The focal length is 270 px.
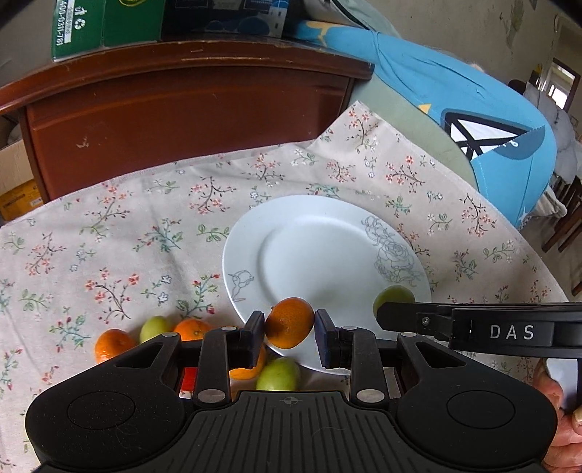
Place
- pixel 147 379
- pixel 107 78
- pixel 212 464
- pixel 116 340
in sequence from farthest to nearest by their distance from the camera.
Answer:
pixel 107 78, pixel 116 340, pixel 147 379, pixel 212 464

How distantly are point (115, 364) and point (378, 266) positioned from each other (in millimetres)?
250

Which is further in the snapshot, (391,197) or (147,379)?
(391,197)

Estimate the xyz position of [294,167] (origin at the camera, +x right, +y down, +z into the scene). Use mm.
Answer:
(3, -115, 364)

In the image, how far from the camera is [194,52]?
0.662 feet

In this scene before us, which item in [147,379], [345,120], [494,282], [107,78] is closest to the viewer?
[147,379]

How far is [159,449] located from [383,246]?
28.2 centimetres

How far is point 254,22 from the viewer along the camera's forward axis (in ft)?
1.197

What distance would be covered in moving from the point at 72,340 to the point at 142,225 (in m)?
0.134

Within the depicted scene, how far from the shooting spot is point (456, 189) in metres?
0.291

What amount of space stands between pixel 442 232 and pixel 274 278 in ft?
0.779

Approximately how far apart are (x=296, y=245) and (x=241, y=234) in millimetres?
55

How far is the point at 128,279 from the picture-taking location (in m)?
0.202

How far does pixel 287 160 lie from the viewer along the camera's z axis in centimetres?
36.9

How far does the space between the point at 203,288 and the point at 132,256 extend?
0.248 ft

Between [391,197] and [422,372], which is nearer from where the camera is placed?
[422,372]

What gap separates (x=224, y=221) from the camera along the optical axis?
272 mm

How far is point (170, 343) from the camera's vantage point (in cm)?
8.8

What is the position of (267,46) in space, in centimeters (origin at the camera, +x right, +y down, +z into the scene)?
(-2.7, -22.6, 23.6)

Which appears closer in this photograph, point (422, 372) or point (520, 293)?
point (422, 372)

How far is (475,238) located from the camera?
284 millimetres

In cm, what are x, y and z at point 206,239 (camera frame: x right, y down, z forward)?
(-8.2, -1.1, 25.2)

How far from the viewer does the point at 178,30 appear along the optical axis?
1.135 feet
